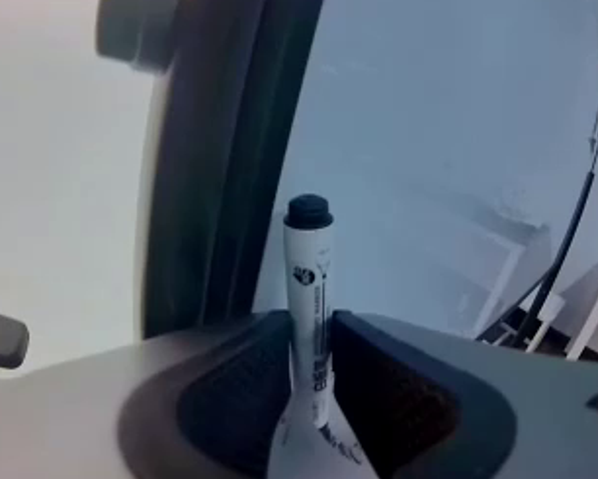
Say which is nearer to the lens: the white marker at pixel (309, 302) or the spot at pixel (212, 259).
The spot at pixel (212, 259)
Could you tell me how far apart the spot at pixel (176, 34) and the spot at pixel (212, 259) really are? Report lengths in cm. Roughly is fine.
6 centimetres
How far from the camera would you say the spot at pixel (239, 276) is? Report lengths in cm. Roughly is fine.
10 centimetres
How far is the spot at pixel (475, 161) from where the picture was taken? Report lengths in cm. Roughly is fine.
17 centimetres
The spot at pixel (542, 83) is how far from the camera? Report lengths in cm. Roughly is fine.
20 centimetres
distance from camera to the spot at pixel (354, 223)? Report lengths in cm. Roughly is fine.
13 centimetres
